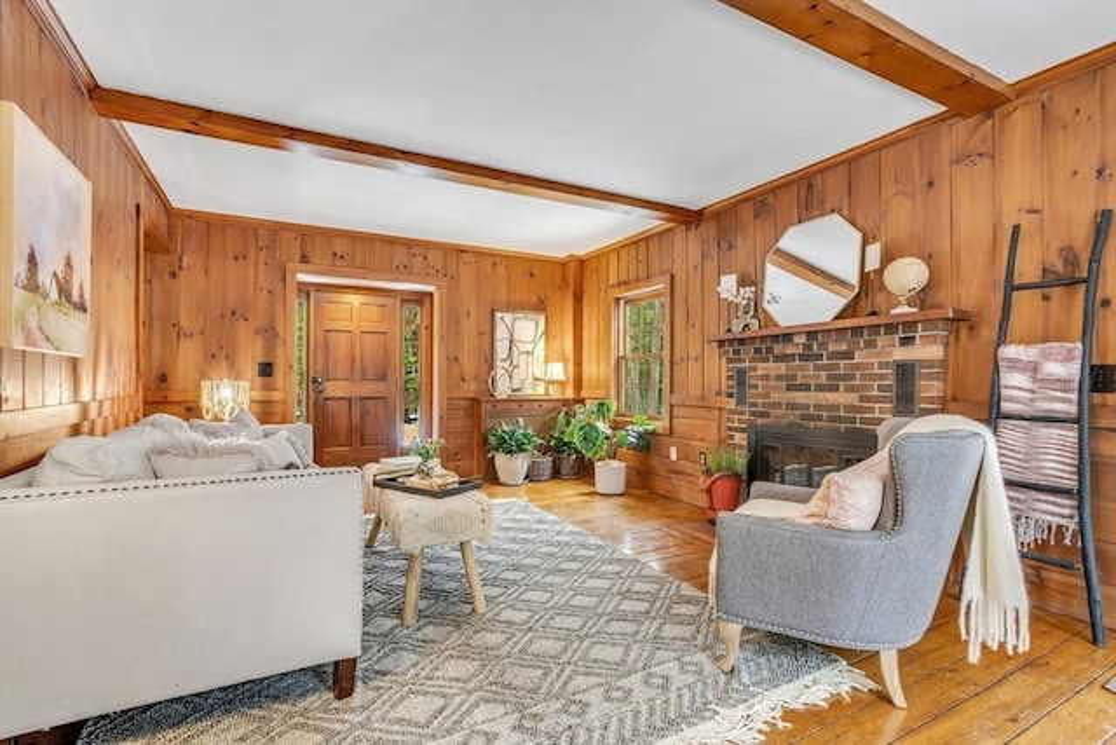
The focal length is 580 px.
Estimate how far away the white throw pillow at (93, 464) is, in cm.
160.3
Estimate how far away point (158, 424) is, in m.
2.494
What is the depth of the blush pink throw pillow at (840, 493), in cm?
185.0
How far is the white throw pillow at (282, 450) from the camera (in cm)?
189.9
